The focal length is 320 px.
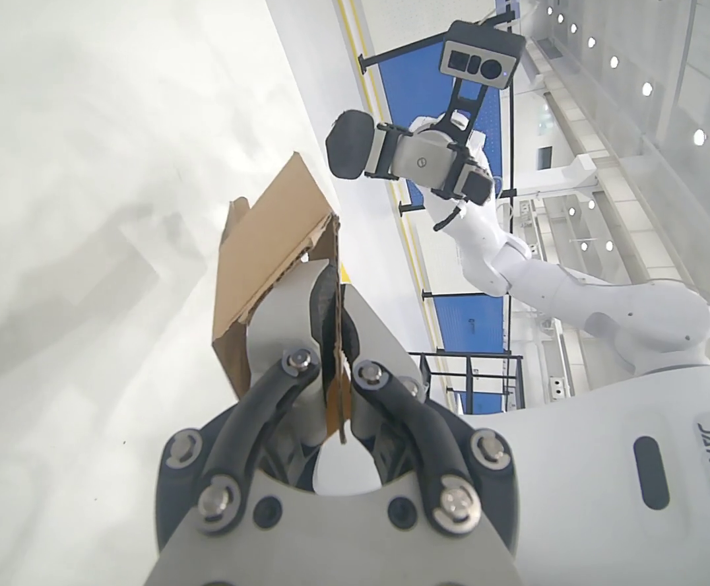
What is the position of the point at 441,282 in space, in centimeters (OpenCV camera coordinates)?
(114.0, -14.4, 424.8)

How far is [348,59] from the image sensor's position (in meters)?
2.342

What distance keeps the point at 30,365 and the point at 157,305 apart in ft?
0.359

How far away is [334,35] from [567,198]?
5.102 metres

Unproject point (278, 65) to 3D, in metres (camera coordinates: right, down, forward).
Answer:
(-0.123, -0.366, 0.489)

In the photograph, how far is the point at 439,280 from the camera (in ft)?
13.866

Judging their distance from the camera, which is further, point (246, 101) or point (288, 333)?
point (246, 101)

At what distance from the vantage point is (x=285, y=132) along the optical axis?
505 millimetres

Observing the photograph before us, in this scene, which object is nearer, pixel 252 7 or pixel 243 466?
pixel 243 466

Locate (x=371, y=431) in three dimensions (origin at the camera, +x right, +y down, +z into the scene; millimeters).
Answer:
(5, 38, 88)

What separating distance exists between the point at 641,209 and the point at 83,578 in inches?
246.27

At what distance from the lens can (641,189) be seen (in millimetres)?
4566

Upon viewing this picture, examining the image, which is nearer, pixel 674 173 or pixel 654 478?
pixel 654 478

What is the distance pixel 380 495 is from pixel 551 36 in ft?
25.535

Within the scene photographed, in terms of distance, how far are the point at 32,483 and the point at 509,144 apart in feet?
10.863

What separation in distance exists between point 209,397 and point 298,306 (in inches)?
12.03

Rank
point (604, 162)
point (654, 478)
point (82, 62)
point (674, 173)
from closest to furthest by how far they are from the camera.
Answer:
point (82, 62), point (654, 478), point (674, 173), point (604, 162)

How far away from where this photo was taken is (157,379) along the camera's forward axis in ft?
0.944

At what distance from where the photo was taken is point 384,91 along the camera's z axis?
105.61 inches

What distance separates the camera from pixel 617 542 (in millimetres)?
286

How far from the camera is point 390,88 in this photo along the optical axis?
265.3cm

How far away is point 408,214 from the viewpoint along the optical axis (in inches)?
146.32

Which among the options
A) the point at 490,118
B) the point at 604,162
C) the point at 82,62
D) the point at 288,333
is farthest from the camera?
the point at 604,162
